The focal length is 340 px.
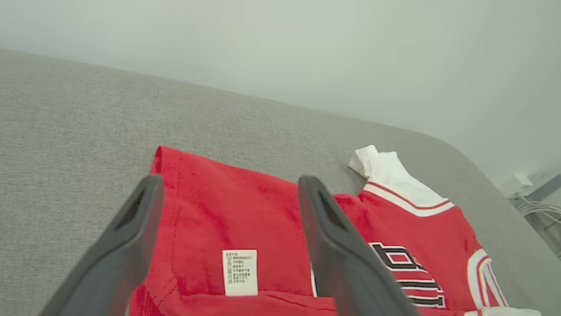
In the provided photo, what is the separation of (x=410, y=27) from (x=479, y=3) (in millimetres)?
130

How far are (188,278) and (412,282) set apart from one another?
0.707 feet

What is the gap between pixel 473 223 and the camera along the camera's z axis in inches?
20.41

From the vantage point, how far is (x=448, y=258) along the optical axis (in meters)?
0.402

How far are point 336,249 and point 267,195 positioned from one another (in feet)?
0.802

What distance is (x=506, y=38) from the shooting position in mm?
743

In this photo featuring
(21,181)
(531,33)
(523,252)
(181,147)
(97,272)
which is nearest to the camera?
(97,272)

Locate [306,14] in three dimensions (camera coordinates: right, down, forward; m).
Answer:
(0.040, -0.235, 0.574)

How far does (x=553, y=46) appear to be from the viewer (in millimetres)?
795

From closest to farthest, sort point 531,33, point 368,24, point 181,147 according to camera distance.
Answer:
1. point 181,147
2. point 368,24
3. point 531,33

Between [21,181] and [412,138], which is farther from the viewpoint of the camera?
[412,138]

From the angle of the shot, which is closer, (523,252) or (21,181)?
(21,181)

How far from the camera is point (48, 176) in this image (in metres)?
0.236

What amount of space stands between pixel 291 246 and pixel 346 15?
0.447 m

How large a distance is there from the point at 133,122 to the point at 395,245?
0.930 ft

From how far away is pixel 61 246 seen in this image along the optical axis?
0.678ft

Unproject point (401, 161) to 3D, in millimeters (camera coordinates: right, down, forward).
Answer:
(184, 5, 565)

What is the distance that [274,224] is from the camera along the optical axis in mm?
304

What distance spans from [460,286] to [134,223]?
1.286 feet

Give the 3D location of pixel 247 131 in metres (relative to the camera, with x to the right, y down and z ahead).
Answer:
(-0.041, -0.032, 0.409)

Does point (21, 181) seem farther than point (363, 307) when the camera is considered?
Yes

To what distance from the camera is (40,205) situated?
218mm

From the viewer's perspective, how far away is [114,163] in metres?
0.277
